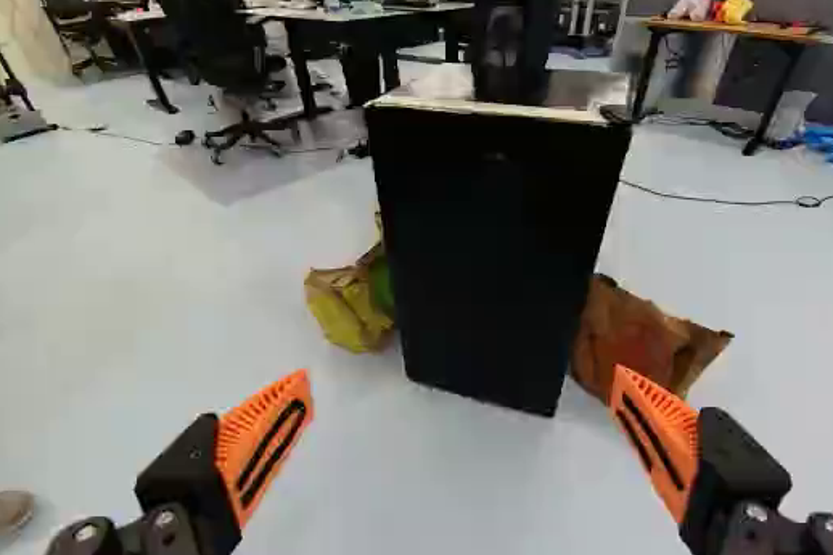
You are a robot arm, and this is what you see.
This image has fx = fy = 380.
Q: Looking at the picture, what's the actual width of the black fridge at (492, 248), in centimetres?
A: 45.7
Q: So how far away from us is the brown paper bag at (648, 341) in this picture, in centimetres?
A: 102.2
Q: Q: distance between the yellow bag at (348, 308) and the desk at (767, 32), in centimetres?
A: 283.3
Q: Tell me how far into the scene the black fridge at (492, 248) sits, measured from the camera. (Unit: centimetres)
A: 78.4
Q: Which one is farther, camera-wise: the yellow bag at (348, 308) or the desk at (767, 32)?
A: desk
